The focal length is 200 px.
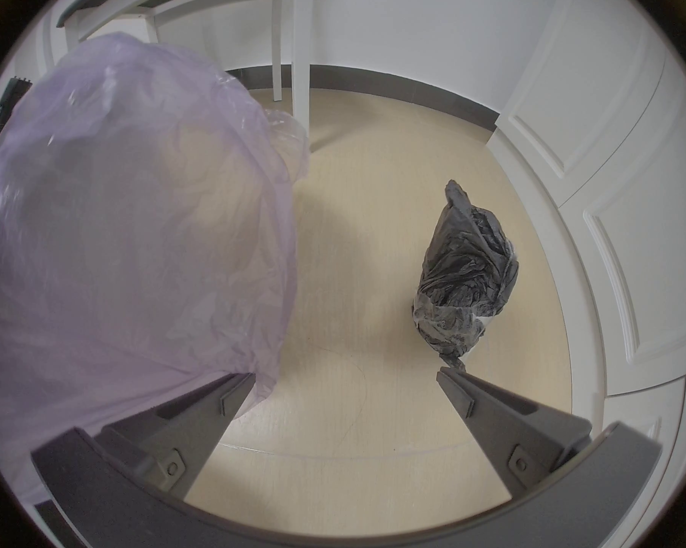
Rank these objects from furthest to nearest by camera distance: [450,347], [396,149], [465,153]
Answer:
[465,153] → [396,149] → [450,347]

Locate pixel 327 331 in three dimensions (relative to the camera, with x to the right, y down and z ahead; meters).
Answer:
(-0.019, 0.069, 0.229)

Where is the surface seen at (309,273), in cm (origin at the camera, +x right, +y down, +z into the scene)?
(-4.5, -0.1, 25.8)

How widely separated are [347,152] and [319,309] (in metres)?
0.34

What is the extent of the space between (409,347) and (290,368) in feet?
0.48

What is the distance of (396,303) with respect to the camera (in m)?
0.25

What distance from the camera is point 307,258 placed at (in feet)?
0.88

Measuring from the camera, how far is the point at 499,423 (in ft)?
0.15

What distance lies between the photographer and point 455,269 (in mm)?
142

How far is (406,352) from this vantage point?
0.23 metres

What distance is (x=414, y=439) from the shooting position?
0.18 meters

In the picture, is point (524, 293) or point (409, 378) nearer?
point (409, 378)

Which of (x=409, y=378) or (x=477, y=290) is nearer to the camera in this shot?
(x=477, y=290)

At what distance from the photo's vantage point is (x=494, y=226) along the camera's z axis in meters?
0.12

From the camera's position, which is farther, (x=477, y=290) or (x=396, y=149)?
(x=396, y=149)

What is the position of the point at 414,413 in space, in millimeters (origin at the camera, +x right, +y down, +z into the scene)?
(85, 166, 195)

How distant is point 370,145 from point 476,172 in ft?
0.97

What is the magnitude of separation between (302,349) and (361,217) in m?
0.21

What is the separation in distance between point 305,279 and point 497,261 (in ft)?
0.69

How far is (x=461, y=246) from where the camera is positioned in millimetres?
122

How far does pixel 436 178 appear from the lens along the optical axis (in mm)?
384

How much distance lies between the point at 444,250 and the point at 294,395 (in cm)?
20.9

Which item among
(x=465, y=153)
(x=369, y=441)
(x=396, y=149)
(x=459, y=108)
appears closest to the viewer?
(x=369, y=441)
